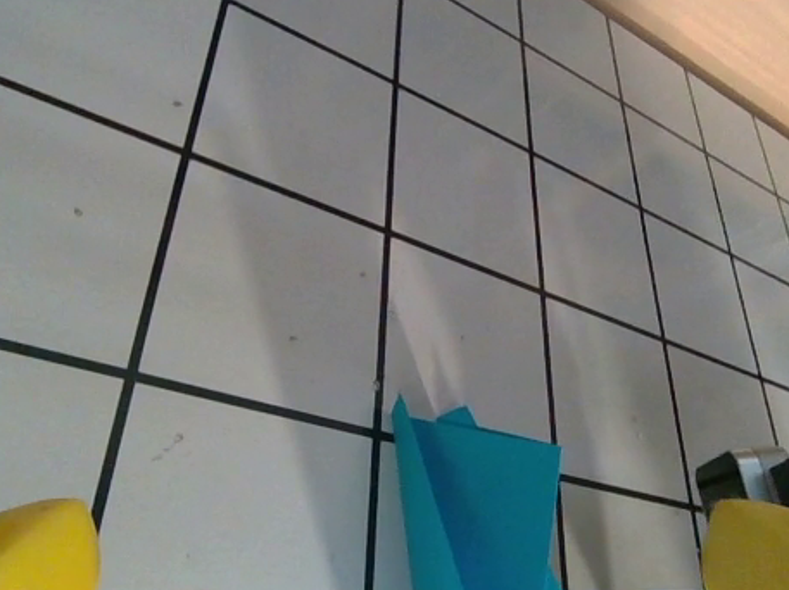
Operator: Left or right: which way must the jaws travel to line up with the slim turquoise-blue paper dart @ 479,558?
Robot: right
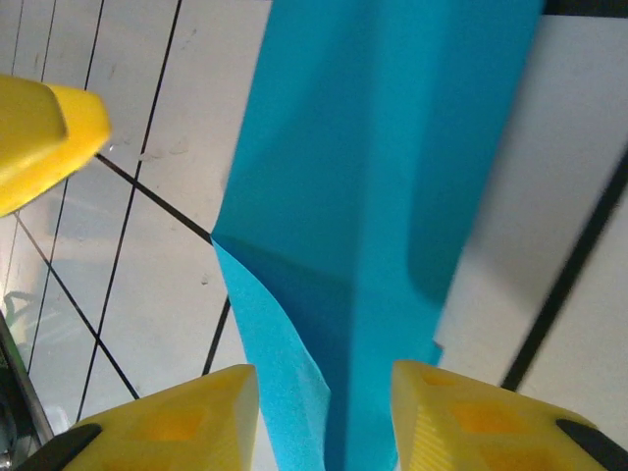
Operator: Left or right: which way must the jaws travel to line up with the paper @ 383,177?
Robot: right
